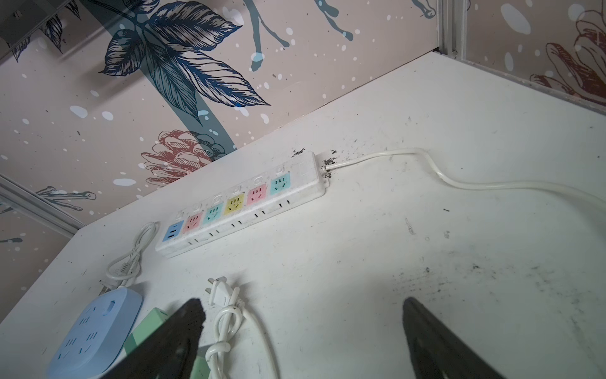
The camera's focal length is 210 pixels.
Prompt: Hey, if someone wanted to slide the blue cube socket @ (173, 229) so it lines up with the gripper, would they push it right or left in the photo?
Response: right

Prompt: i'm wondering: would 40 cm forward leave the fingertips short of the blue cube socket @ (173, 229)? Answer yes or no.
Response: No

Prompt: In the frame, which way do you look from the blue cube socket @ (173, 229) to find the round blue socket block @ (87, 353): down or up?
Response: down

Prompt: Is the hand placed to the right of the round blue socket block @ (87, 353)? Answer yes or no.
Response: Yes

